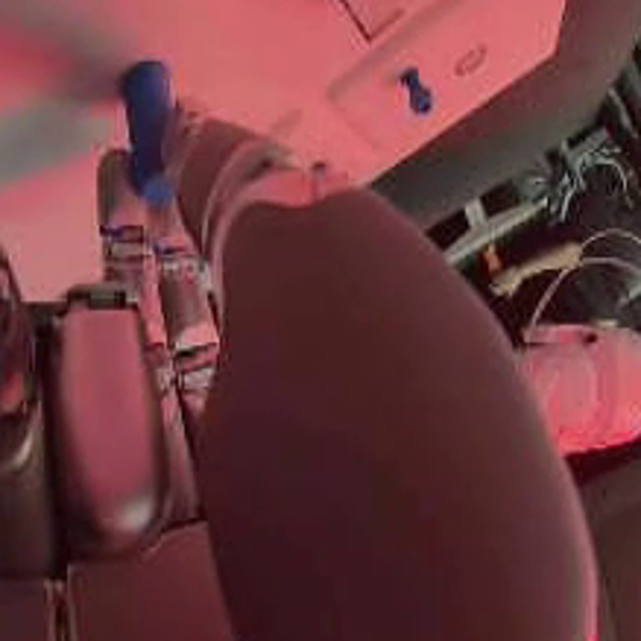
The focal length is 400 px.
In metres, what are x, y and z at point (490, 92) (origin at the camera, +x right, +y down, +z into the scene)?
(0.147, -0.150, 0.297)

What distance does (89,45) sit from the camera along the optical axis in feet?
0.346

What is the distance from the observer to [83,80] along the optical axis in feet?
0.382

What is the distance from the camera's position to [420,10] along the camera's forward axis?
6.59 inches

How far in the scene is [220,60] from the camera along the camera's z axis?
0.145 m

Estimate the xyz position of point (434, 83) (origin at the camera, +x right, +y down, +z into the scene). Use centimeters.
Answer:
(7.6, -12.0, 23.2)

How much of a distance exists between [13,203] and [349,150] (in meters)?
0.215

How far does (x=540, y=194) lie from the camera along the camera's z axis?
1.493 metres

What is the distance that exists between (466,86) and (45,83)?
0.880ft

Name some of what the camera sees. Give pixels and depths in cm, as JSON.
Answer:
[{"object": "small blue peg", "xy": [147, 115], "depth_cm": 11.6}]

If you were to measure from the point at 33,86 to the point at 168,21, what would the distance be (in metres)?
0.052

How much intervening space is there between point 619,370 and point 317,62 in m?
0.397

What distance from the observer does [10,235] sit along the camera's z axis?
0.536 feet

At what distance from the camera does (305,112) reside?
8.15 inches

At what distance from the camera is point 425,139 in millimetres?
324
